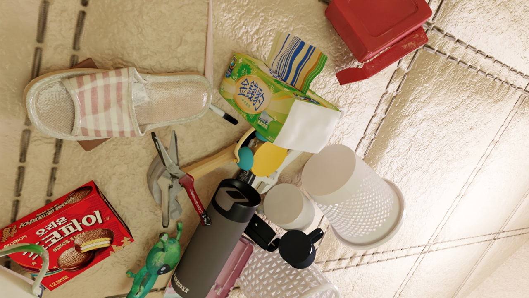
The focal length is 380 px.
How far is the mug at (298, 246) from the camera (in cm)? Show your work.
Edge pixels: (280, 237), (322, 237)
True size ≈ 9.1 cm
Apparent size = 322 - 280 = 42 px
Distance = focal length × true size / apparent size = 380 × 9.1 / 42 = 82.3 cm
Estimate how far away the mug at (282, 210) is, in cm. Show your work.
Edge pixels: (267, 193), (311, 223)
True size ≈ 12.0 cm
Apparent size = √((311 - 267)² + (223 - 193)²) = 53 px
Distance = focal length × true size / apparent size = 380 × 12.0 / 53 = 86.0 cm
